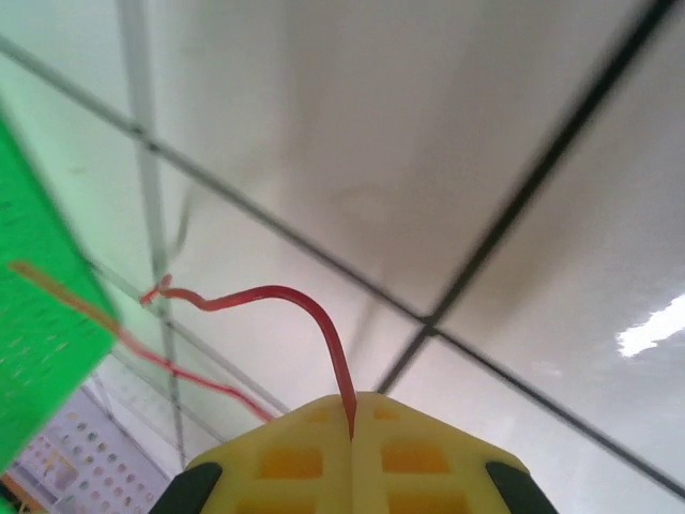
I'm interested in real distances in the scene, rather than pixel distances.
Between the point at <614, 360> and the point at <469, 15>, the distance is 0.070 m.
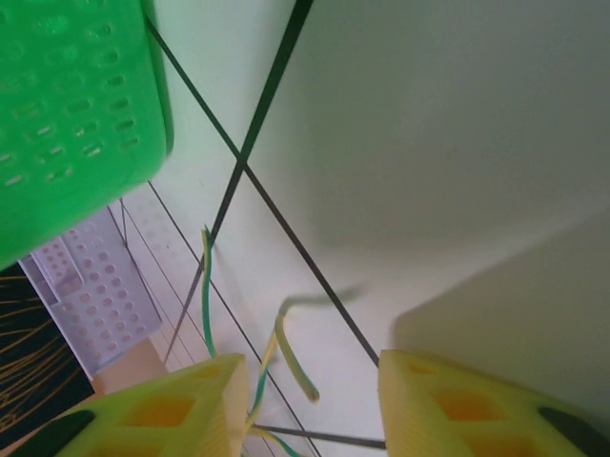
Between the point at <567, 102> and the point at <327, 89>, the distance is 0.043 m.
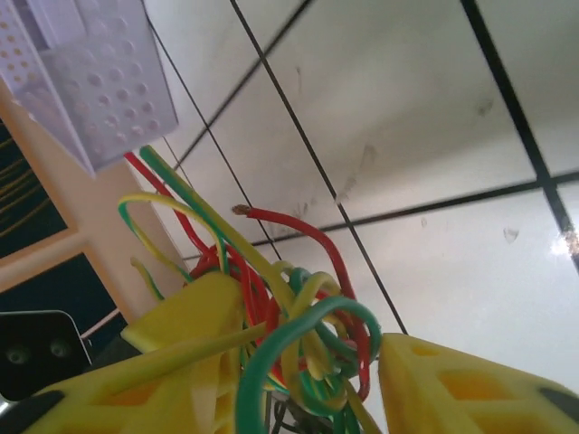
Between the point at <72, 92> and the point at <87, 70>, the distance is 0.018 m.
